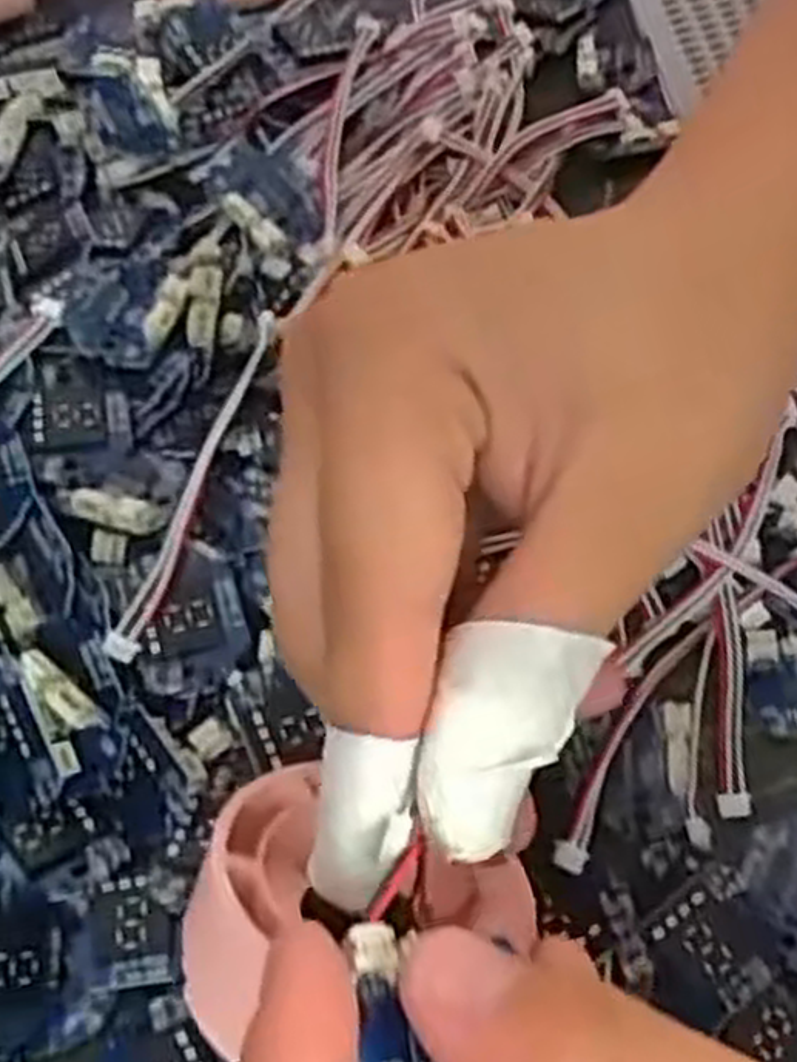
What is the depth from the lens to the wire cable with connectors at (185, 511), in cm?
25.0
